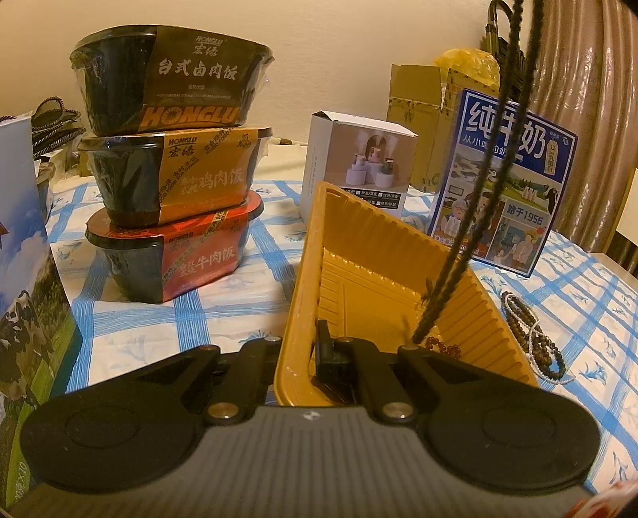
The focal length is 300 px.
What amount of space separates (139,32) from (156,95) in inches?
2.24

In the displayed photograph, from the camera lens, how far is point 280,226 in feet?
1.60

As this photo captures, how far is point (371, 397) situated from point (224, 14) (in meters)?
1.21

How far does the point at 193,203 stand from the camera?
26.4 cm

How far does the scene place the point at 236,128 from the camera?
252 millimetres

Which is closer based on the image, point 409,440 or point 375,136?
point 409,440

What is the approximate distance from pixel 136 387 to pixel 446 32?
1734 mm

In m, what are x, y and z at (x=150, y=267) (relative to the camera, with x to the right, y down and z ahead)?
(-0.149, 0.013, 0.249)

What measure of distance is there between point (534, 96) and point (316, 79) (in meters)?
1.55

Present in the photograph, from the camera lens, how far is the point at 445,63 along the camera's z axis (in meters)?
1.08

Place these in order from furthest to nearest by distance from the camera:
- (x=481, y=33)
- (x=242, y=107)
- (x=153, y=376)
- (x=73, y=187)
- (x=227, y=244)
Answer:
(x=481, y=33) > (x=73, y=187) > (x=227, y=244) > (x=242, y=107) > (x=153, y=376)

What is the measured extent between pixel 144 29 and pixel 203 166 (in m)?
0.14

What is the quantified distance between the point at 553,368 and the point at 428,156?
2.358 ft

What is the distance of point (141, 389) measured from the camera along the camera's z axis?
2.44 inches

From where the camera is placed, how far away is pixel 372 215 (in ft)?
1.06

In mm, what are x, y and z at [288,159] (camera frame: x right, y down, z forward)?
(-70, -295, 910)

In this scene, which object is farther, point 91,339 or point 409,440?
point 91,339

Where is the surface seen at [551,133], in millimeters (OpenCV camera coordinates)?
(399, -198, 342)

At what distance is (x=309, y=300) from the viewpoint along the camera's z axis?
0.14 metres

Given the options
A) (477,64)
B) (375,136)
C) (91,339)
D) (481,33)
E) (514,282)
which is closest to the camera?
(91,339)

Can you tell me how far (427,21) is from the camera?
104.4 cm

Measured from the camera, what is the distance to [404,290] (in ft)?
1.15

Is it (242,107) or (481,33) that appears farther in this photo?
(481,33)
